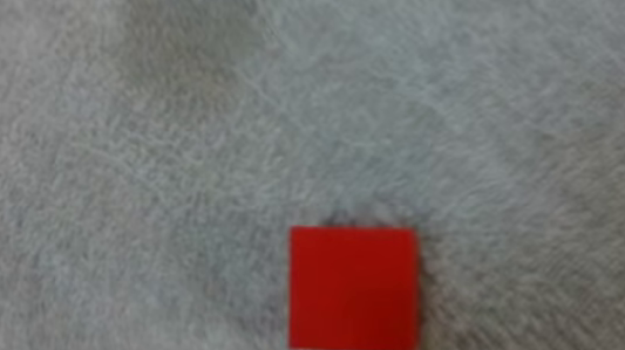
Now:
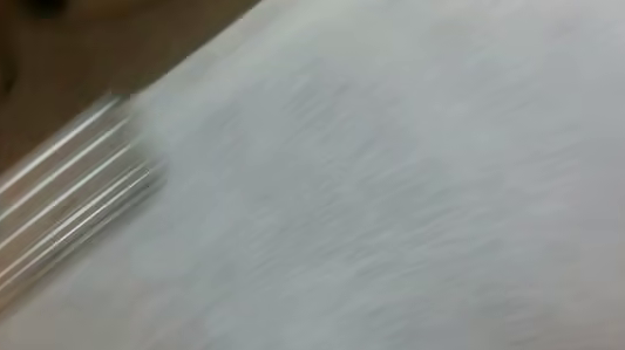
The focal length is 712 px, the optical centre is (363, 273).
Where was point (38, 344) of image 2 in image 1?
out of view
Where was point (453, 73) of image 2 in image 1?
out of view
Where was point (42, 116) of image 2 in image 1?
out of view
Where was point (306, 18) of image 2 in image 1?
out of view
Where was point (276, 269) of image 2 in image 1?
out of view
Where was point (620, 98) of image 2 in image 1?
out of view
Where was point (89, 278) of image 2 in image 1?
out of view
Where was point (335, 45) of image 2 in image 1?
out of view
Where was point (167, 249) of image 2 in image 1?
out of view
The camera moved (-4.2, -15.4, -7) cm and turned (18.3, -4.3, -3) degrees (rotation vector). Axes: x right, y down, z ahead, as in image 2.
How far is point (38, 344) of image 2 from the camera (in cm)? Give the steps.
Same point in image 1: out of view, so can't triangulate
Depth by eye ≈ 43.9 cm
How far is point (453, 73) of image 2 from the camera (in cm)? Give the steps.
Same point in image 1: out of view, so can't triangulate
Depth by eye ≈ 43.8 cm
